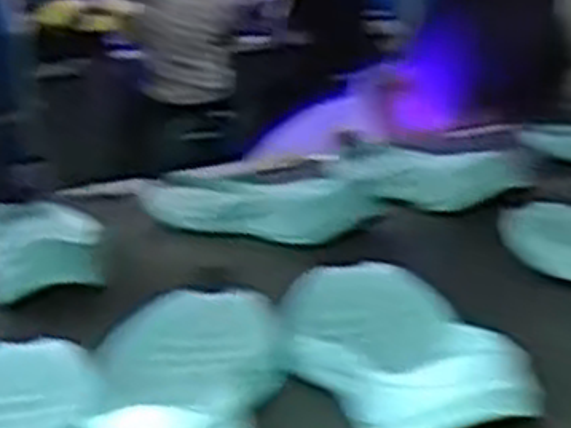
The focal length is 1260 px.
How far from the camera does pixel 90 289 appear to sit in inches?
32.51

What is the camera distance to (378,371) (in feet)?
1.767

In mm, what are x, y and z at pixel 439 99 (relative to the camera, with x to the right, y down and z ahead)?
(171, -127, 1424)

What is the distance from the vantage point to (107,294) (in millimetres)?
811

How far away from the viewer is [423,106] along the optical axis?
56.44 inches

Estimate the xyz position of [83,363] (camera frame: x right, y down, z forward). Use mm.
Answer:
(-97, 72, 599)

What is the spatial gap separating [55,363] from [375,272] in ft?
0.609

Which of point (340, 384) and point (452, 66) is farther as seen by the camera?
point (452, 66)

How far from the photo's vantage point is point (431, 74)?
1443 mm

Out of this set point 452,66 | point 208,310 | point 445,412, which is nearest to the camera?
point 445,412

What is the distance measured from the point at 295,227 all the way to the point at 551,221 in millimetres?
192

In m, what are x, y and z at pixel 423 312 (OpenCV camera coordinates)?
(0.070, 0.050, 0.644)

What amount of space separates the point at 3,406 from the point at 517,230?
1.186ft

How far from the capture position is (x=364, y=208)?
89.6 cm

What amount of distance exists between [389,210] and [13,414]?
0.412 meters

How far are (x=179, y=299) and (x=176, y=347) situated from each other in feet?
0.157

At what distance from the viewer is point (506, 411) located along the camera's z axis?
540mm

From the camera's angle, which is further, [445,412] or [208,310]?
[208,310]

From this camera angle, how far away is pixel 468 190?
2.942ft

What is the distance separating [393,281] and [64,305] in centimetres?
25.3

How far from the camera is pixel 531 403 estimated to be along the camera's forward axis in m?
0.541

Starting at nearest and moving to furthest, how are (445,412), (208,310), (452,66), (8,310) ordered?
(445,412) < (208,310) < (8,310) < (452,66)
